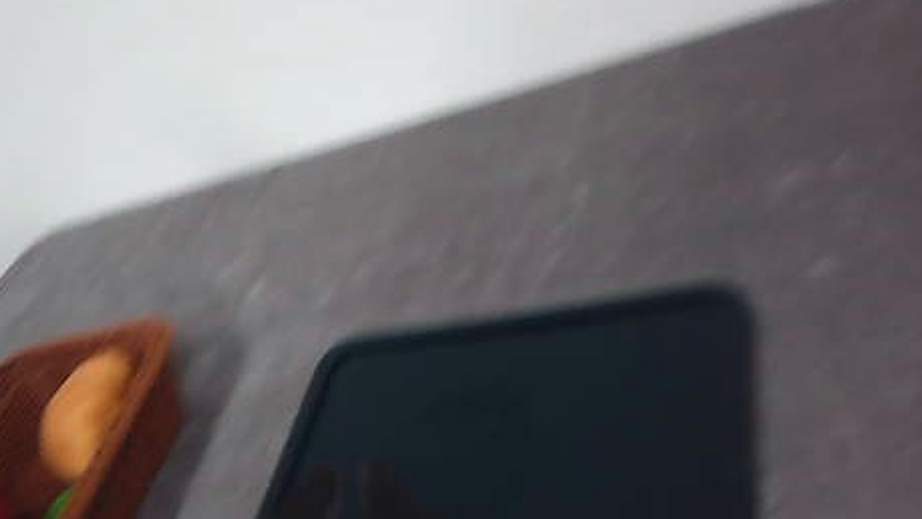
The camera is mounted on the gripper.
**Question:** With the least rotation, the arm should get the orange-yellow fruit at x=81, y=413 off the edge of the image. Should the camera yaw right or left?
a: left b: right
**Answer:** b: right

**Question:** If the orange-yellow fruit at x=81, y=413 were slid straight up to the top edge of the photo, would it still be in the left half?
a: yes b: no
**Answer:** a: yes

